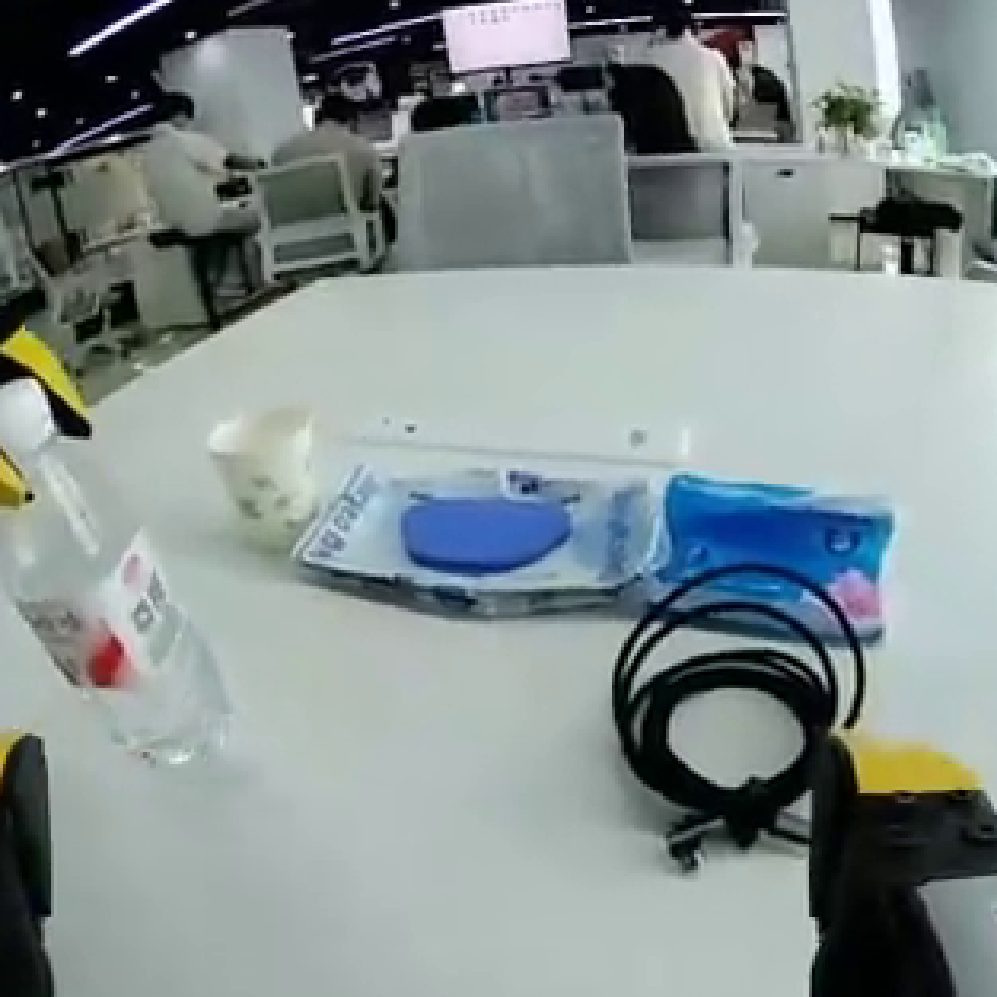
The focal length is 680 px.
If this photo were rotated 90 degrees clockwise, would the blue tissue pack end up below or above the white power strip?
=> below
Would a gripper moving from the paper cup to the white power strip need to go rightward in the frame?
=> yes
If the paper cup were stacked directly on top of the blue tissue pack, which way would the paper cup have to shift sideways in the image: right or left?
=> right
